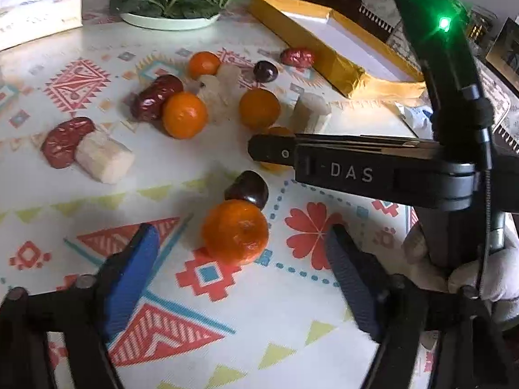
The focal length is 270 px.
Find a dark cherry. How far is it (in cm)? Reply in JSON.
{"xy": [249, 189], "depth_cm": 15.9}
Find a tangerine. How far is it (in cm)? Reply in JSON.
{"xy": [235, 231], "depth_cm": 12.6}
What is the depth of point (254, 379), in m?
0.101
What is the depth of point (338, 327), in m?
0.128
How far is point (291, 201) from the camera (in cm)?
18.6
